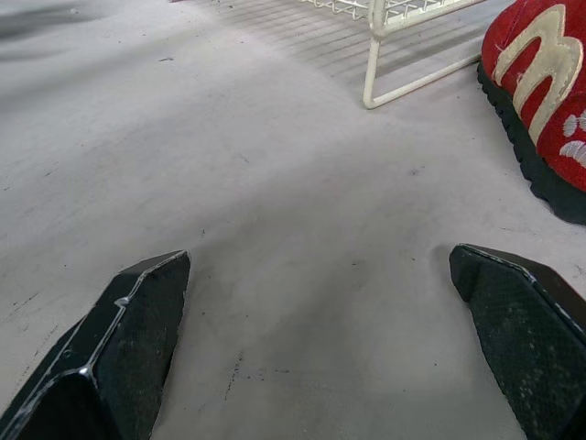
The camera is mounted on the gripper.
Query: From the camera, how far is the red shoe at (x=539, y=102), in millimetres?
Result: Around 124 millimetres.
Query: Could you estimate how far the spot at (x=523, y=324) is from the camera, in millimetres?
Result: Around 71 millimetres.
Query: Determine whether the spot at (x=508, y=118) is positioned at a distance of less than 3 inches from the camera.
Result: No.
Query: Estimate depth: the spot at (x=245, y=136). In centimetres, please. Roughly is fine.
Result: Around 16 centimetres.
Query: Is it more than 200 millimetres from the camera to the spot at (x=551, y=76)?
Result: No.
